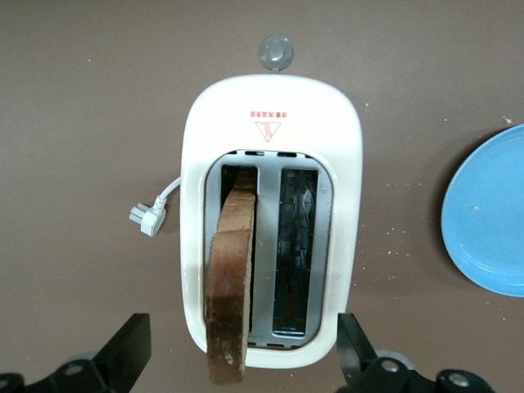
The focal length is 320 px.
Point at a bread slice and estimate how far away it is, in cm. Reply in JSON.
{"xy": [228, 300], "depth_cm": 15.6}
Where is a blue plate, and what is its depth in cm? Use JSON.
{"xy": [483, 209], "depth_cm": 36.0}
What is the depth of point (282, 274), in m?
0.245
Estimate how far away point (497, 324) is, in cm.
39.6
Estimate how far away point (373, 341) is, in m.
0.413
